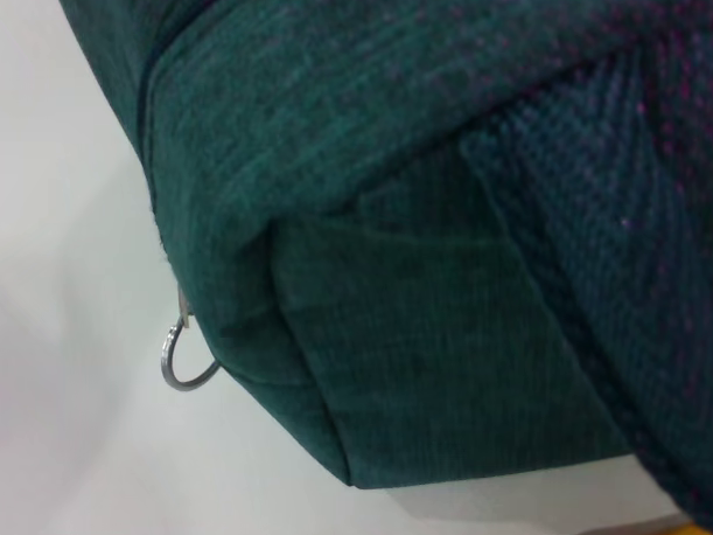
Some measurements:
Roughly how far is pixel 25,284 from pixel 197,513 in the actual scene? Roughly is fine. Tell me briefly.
Roughly 13 centimetres.
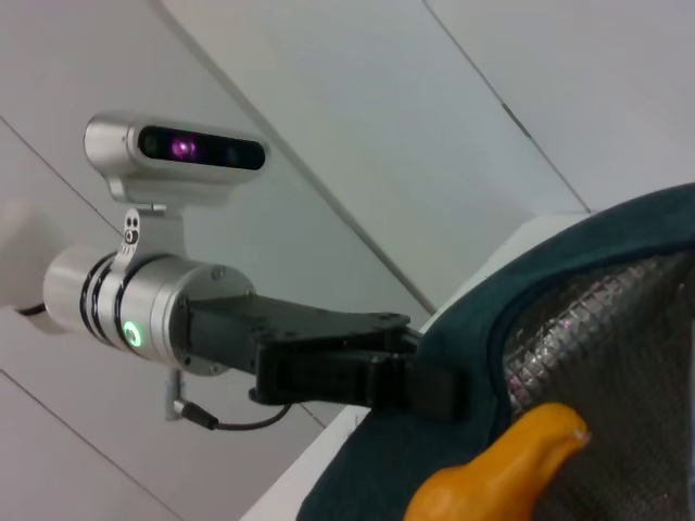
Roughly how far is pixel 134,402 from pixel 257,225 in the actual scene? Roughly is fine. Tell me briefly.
Roughly 42 centimetres.
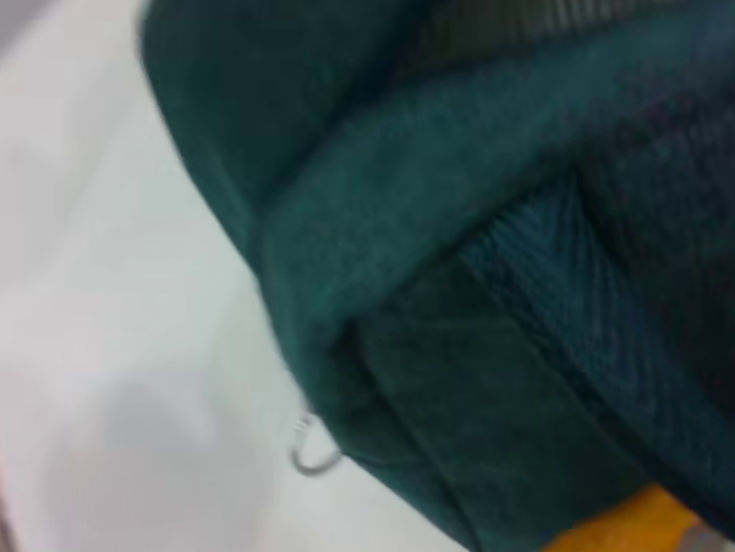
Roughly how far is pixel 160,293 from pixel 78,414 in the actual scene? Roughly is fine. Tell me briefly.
Roughly 7 centimetres.
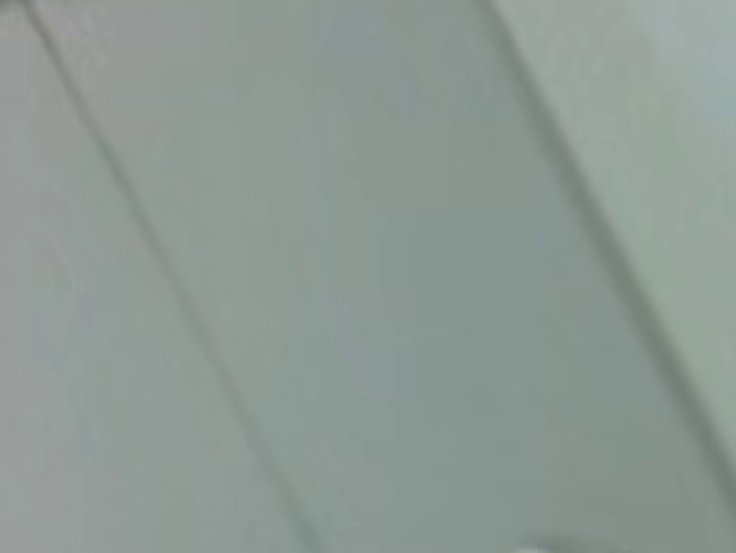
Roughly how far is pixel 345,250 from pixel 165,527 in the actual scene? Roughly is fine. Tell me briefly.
Roughly 28 centimetres.
